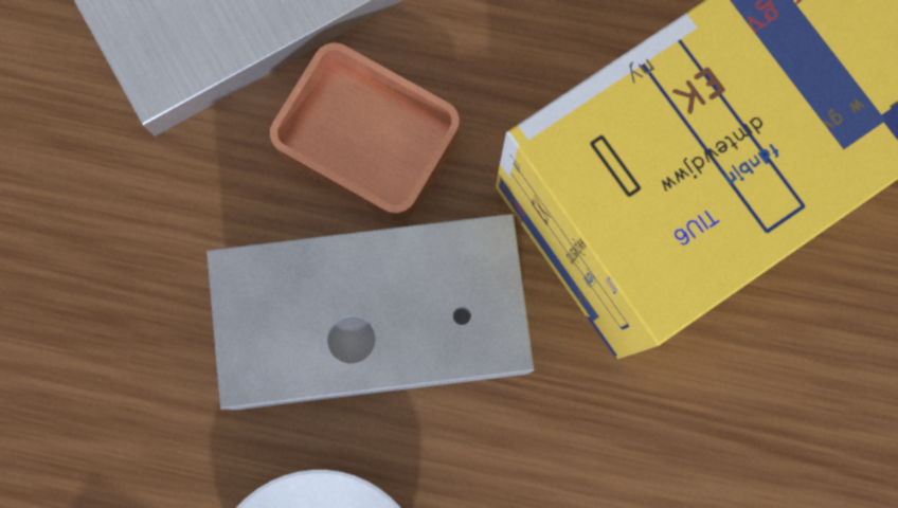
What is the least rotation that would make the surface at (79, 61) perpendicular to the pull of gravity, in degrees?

0

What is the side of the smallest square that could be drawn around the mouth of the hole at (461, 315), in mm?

7

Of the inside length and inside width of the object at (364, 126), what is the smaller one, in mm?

47

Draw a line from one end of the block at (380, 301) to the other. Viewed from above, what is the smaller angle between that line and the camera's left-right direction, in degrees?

7

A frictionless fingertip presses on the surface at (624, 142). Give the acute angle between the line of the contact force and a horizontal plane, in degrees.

90

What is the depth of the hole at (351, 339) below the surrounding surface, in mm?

6

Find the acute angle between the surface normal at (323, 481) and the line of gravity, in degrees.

58

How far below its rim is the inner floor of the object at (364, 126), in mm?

15

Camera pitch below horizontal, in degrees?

81

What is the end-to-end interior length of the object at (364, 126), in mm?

62

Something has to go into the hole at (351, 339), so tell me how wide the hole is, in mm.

19

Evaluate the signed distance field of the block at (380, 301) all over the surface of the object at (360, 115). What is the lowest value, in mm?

10

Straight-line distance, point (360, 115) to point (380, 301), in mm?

92

